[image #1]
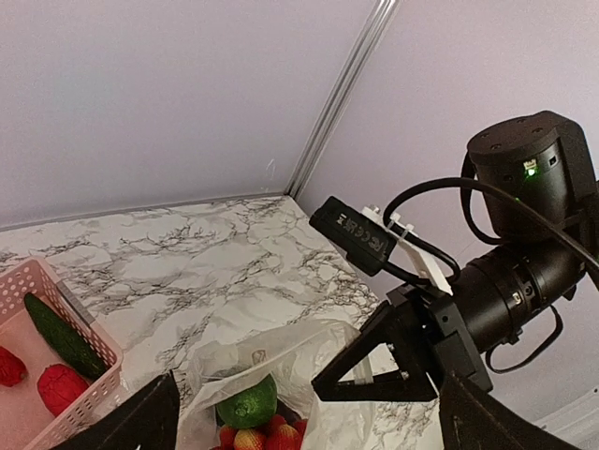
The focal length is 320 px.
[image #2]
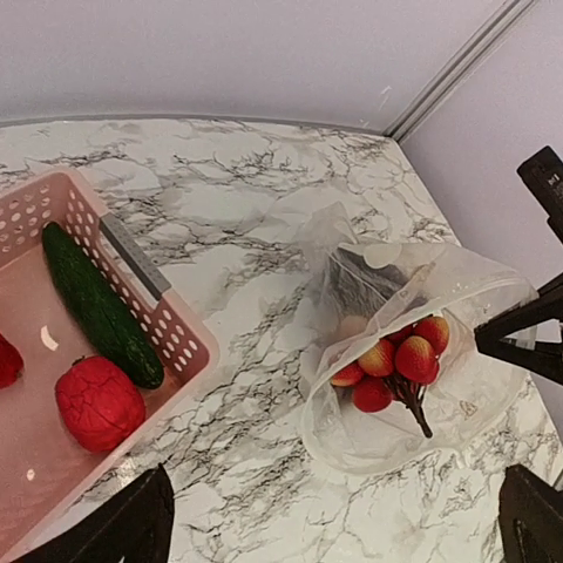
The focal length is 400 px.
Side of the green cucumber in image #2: left.
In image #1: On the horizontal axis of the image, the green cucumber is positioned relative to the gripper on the left.
